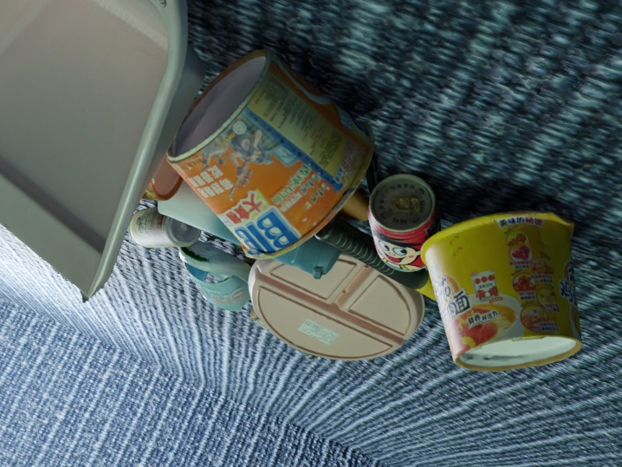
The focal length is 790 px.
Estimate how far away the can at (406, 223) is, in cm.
76.3
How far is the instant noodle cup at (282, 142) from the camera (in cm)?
65.5
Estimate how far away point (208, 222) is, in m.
0.897
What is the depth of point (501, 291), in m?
0.654
